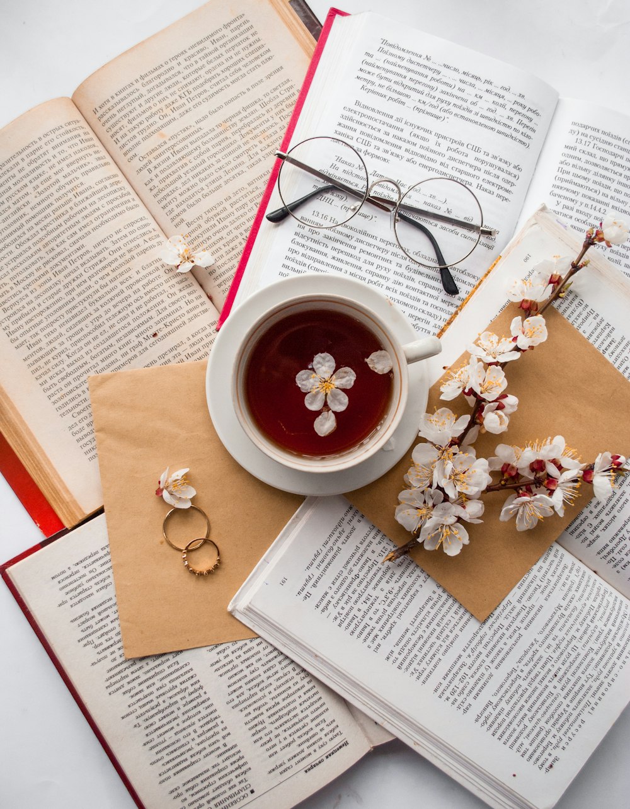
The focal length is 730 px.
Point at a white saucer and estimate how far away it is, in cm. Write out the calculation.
Location: (233, 424)
Edge pixels: (257, 292), (361, 484)
Apparent size = √((361 - 257)² + (484 - 292)²) = 218 px
Actual size ≈ 12.7 cm
Distance = focal length × actual size / apparent size = 730 × 12.7 / 218 = 42.5 cm
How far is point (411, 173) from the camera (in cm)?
45.6
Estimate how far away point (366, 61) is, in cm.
45.3
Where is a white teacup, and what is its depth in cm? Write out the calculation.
Location: (385, 344)
Edge pixels: (239, 422), (436, 338)
Apparent size = √((436 - 239)² + (422 - 338)²) = 214 px
Actual size ≈ 11.7 cm
Distance = focal length × actual size / apparent size = 730 × 11.7 / 214 = 39.9 cm
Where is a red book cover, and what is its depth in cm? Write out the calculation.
Location: (277, 164)
Edge pixels: (219, 326), (336, 8)
Apparent size = √((336 - 219)² + (326 - 8)²) = 339 px
Actual size ≈ 21.0 cm
Distance = focal length × actual size / apparent size = 730 × 21.0 / 339 = 45.2 cm
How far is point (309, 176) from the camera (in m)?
0.454
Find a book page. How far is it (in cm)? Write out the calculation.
Location: (409, 147)
Edge pixels: (341, 273), (470, 51)
Apparent size = √((470 - 341)² + (273 - 51)²) = 257 px
Actual size ≈ 15.8 cm
Distance = focal length × actual size / apparent size = 730 × 15.8 / 257 = 44.9 cm
